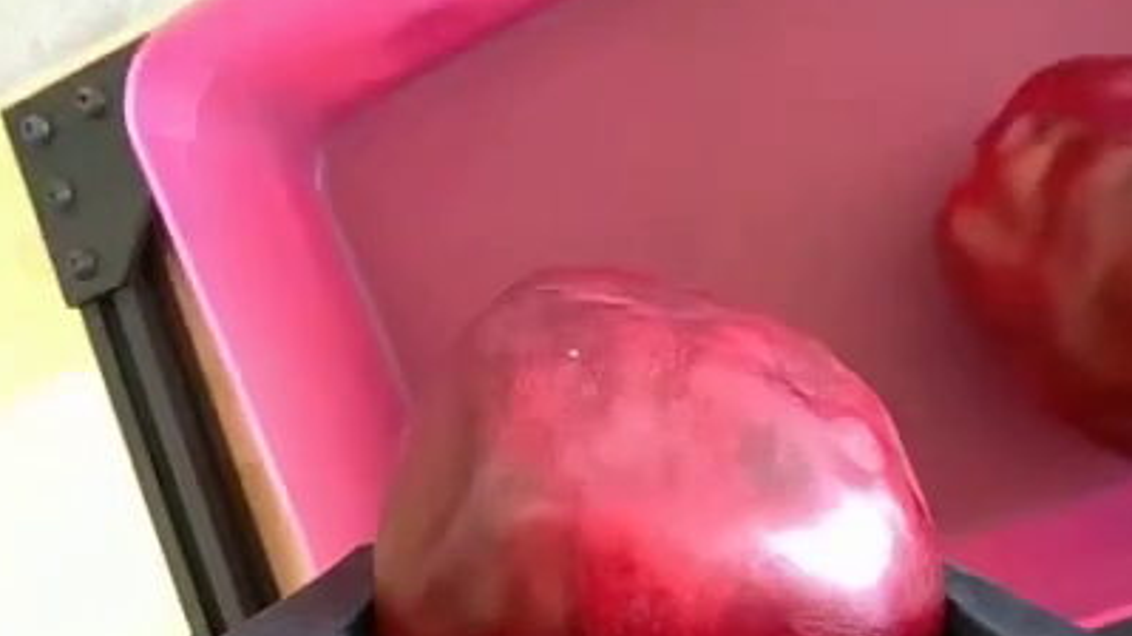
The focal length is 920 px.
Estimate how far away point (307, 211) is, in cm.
25.5
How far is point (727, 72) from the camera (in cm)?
23.0
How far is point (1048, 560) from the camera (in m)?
0.21
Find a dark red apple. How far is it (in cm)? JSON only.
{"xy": [662, 586], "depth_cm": 7.9}
